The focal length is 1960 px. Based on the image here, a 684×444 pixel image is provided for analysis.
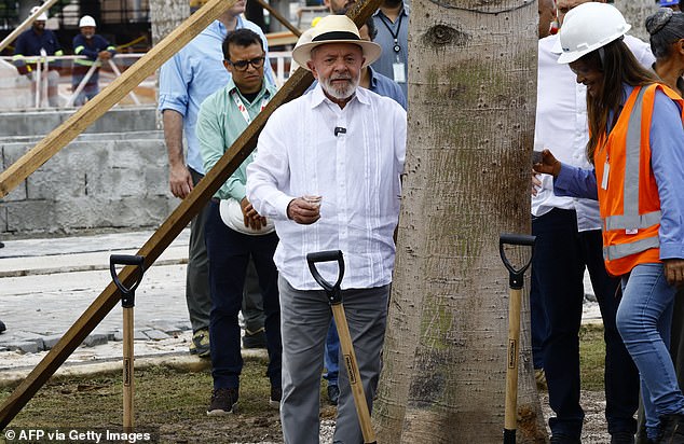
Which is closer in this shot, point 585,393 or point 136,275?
point 136,275

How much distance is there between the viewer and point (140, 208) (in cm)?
2215

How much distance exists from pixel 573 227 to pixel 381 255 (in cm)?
126

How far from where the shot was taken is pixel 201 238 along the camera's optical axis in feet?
39.3

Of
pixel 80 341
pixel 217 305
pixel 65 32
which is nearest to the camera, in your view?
pixel 80 341

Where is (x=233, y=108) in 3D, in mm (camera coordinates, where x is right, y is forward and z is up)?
(-583, 10522, 612)

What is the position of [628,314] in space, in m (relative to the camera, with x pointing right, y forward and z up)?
(1.10, 7.53, -0.35)

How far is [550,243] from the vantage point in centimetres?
896

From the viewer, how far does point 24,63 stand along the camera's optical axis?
27.3 meters

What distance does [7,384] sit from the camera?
1110cm

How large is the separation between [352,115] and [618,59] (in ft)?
3.71

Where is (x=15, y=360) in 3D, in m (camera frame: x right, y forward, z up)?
(-2.04, 12.21, -0.87)

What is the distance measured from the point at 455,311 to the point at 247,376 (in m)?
4.24

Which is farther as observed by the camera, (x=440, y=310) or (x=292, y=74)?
(x=292, y=74)

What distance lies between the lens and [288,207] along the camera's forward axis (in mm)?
7726

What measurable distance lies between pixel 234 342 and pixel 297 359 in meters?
2.28

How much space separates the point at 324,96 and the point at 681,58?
1.58 meters

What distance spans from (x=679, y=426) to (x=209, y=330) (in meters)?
3.69

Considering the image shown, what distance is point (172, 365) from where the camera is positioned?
11.8 m

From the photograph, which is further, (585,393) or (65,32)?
(65,32)

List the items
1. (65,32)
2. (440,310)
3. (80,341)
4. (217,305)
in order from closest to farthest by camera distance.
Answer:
(440,310), (80,341), (217,305), (65,32)

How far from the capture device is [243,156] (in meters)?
8.82

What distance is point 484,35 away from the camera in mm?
7313
